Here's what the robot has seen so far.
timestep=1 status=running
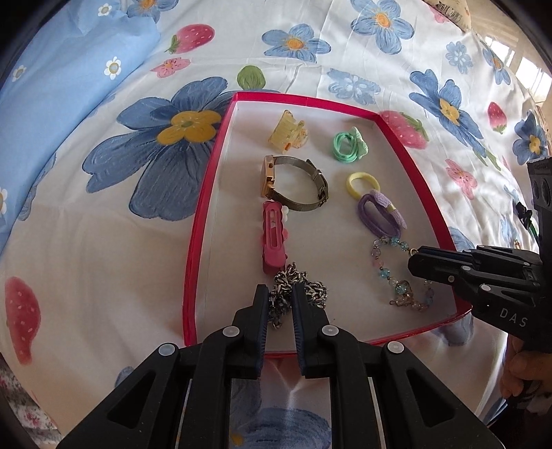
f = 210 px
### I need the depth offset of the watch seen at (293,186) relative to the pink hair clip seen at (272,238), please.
3.9 centimetres

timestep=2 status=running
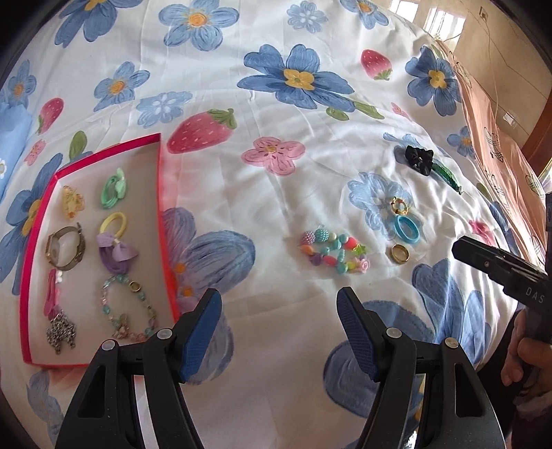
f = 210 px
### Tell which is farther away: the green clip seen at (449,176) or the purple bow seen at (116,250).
the green clip

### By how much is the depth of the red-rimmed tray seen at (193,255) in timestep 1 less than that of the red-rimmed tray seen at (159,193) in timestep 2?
7.1 centimetres

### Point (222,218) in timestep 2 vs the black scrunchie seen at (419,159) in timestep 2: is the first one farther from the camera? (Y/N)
N

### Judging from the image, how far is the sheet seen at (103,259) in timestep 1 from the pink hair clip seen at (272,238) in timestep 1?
13.6 centimetres

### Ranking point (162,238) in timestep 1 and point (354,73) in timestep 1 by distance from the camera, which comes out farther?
point (354,73) in timestep 1

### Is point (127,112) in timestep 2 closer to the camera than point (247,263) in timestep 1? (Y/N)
N

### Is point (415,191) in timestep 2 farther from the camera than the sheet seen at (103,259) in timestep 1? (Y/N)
Y

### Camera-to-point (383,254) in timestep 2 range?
20.2 centimetres

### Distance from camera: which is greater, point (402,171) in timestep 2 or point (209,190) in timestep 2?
point (402,171) in timestep 2

